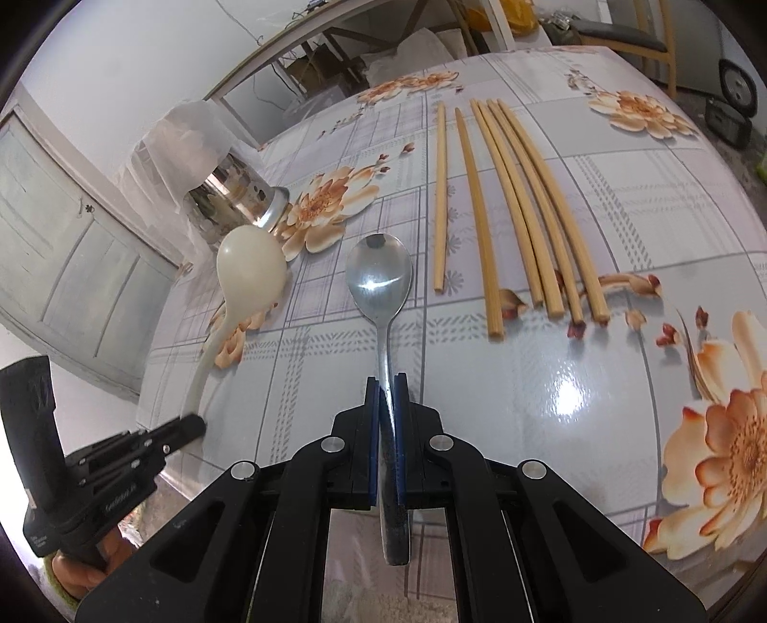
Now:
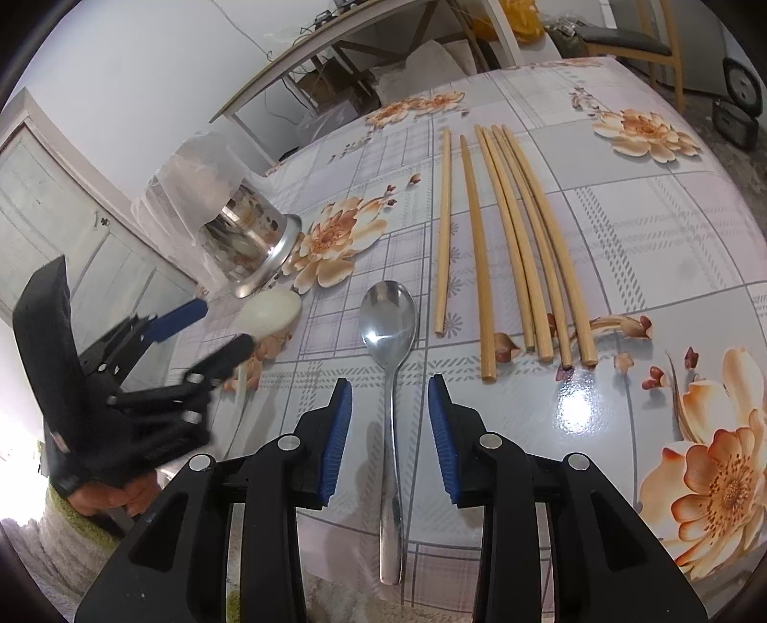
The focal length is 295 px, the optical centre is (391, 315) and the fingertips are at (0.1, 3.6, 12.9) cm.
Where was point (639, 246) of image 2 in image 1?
[641, 209]
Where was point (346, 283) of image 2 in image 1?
[336, 247]
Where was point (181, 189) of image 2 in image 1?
[168, 155]
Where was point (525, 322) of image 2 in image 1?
[531, 278]
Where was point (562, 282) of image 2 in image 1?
[566, 240]
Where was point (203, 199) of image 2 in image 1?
[189, 165]
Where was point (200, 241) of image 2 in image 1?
[185, 210]
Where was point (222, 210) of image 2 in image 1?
[209, 178]
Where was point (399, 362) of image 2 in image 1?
[393, 315]
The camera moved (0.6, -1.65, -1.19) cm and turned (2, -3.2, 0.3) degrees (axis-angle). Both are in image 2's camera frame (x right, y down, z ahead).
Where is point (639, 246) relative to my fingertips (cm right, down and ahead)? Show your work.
Match in image 1: (641, 209)
Lens distortion: too large to triangulate
Estimated depth: about 11.7 cm
Right of the camera: about 13.7 cm
Down from the camera: about -3.8 cm
From the fingertips = (right, down, depth) - fingertips = (13.7, -3.8, 11.7) - (0.1, 3.6, 12.9) = (13.6, -7.4, -1.2) cm
Between the fingers? no
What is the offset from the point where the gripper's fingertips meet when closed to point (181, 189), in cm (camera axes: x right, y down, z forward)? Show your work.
Match in image 1: (168, 155)
Lens distortion: too large to triangulate
Estimated depth: about 18.9 cm
Right of the camera: about -18.1 cm
Down from the camera: about -10.8 cm
From the fingertips = (right, down, depth) - fingertips = (-18.1, -10.8, 18.9) - (0.1, 3.6, 12.9) = (-18.2, -14.4, 6.0) cm
Between the fingers? no
